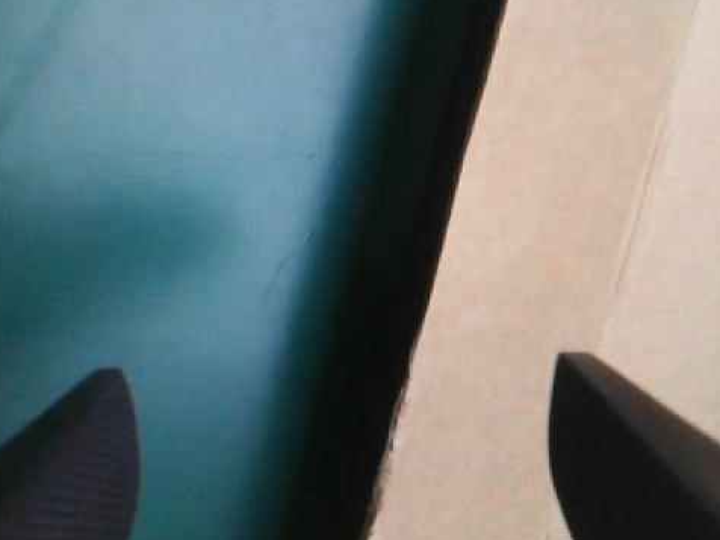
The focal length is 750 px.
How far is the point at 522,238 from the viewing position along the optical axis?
0.678 ft

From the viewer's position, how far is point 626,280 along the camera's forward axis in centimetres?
24.8

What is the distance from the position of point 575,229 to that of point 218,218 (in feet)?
0.348

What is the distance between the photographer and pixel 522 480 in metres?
0.229

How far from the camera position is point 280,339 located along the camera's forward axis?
0.185 metres

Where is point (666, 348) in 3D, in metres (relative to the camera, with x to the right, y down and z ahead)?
(0.106, 0.027, 0.267)

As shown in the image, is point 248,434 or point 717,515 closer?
point 717,515

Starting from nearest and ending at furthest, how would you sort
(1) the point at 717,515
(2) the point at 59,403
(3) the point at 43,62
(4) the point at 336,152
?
(1) the point at 717,515, (2) the point at 59,403, (3) the point at 43,62, (4) the point at 336,152

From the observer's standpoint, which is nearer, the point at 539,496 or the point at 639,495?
the point at 639,495

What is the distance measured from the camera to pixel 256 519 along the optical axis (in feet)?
0.636

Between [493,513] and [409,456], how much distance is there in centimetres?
4.1

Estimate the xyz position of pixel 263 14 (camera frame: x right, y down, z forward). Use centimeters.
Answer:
(-2.2, -5.8, 16.5)

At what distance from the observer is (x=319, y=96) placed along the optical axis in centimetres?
17.7

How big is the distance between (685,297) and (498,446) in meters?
0.096

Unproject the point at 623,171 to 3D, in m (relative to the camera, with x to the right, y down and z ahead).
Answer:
(0.078, -0.029, 0.225)

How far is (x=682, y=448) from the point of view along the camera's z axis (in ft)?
0.292

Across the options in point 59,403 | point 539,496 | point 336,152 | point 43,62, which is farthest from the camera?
point 539,496

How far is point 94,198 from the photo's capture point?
155 millimetres

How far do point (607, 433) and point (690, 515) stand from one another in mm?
20

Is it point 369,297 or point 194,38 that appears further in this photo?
point 369,297

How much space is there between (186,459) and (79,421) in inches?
3.36

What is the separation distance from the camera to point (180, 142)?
16.2 cm

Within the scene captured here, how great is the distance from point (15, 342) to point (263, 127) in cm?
7.0
